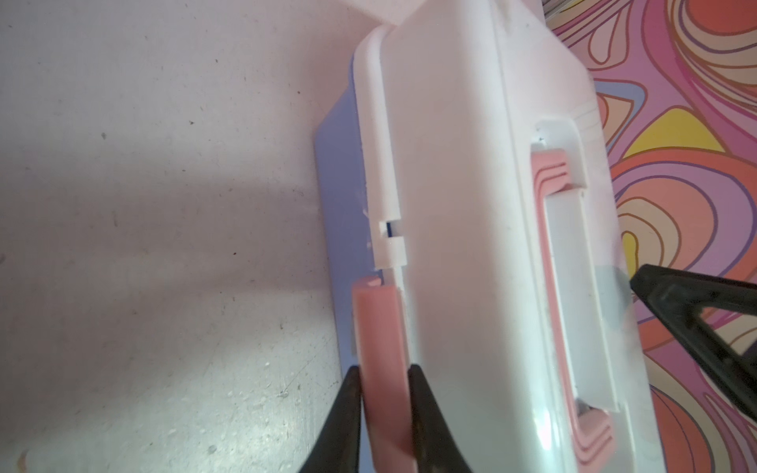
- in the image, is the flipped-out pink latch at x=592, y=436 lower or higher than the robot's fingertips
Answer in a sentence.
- The flipped-out pink latch at x=592, y=436 is lower in the image.
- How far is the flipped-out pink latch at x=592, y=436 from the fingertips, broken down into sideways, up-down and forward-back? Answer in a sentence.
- Getting the fingertips onto the flipped-out pink latch at x=592, y=436 requires moving 85 mm to the right, 27 mm down and 3 mm back.
